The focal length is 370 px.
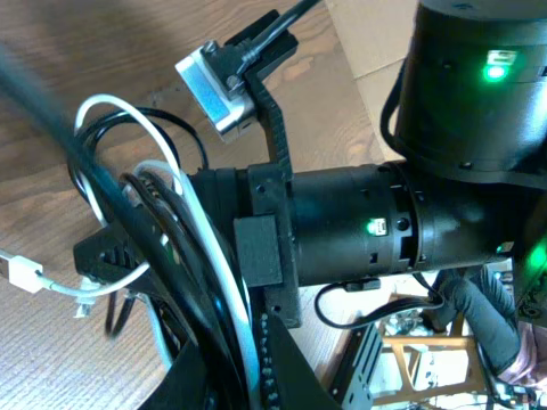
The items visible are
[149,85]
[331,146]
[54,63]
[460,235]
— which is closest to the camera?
[460,235]

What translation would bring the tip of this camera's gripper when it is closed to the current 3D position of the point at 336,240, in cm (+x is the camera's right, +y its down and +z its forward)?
(3.6, -1.8, 6.9)

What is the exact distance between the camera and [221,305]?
84 millimetres

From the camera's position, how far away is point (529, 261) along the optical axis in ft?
0.519

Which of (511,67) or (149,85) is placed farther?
(149,85)

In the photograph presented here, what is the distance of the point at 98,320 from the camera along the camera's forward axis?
277 millimetres

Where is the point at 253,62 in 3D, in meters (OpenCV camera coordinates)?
(-0.009, -0.065, 0.167)

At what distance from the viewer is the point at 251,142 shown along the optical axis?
1.557 ft

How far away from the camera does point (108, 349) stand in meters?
0.279

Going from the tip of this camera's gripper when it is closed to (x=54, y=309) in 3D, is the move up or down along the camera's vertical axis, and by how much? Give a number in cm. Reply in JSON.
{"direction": "down", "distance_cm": 4.1}

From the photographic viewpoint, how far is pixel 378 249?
0.545ft

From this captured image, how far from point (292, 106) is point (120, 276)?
455 mm

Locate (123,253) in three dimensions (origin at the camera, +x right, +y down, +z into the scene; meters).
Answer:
(-0.072, 0.023, 0.172)

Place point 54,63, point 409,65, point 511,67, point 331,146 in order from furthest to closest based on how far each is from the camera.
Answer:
1. point 331,146
2. point 54,63
3. point 409,65
4. point 511,67

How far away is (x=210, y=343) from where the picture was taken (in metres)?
0.076

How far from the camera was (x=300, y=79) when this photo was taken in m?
0.611

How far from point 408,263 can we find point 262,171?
8.1cm

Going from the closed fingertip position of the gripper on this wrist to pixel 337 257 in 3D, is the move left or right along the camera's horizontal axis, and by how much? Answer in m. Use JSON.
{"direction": "right", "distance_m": 0.036}

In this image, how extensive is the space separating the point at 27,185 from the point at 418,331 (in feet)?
6.791

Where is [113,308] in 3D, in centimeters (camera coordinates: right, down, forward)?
(-12.9, 8.3, 28.8)

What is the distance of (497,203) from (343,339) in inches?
17.95

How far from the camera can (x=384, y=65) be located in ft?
2.526

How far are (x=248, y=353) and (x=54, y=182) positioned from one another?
0.253 m

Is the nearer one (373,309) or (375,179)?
(375,179)

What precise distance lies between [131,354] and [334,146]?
491 millimetres

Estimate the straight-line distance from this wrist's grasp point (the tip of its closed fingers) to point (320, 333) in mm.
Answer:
460

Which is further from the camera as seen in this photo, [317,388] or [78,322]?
[78,322]
